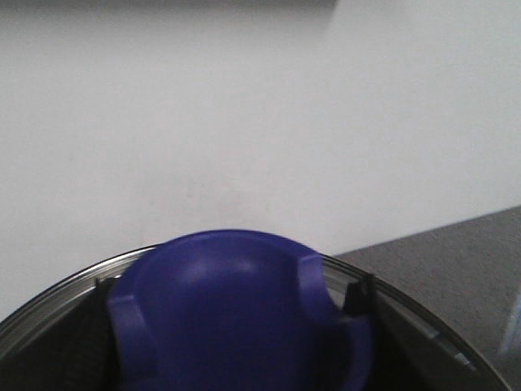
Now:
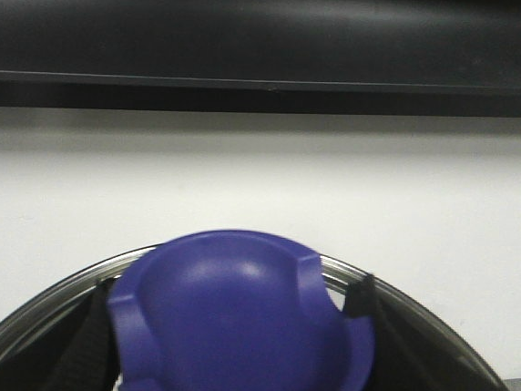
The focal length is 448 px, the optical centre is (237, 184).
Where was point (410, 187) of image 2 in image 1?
[184, 50]
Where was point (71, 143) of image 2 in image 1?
out of view
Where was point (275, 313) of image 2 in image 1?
moved
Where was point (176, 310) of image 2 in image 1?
moved
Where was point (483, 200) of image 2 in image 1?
[271, 62]
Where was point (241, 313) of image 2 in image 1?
moved
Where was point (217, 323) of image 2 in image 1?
moved
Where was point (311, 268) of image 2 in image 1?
moved
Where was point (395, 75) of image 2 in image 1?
out of view
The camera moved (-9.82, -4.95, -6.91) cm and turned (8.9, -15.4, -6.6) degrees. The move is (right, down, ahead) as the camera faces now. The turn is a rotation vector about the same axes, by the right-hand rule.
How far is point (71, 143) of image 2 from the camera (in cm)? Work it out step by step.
Same point in image 1: out of view, so can't triangulate
Depth ≈ 36.2 cm
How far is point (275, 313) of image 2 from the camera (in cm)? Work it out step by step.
Same point in image 1: it moved, so can't triangulate
Depth ≈ 11.3 cm
